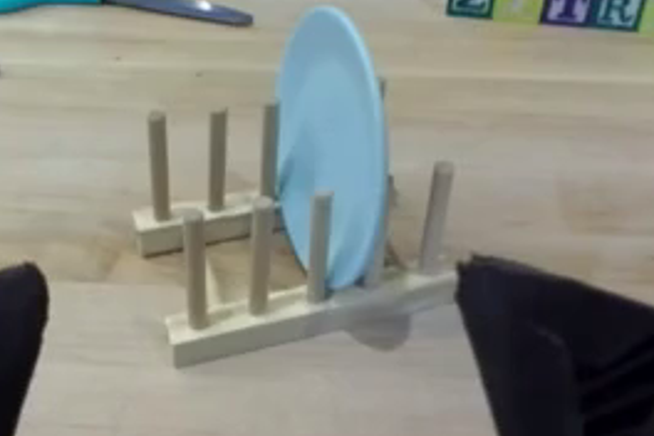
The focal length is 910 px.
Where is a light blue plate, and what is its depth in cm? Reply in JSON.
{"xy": [330, 102], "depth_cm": 35.6}
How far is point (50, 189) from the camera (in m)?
0.455
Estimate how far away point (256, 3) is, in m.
0.603
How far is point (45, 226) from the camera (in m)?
0.433
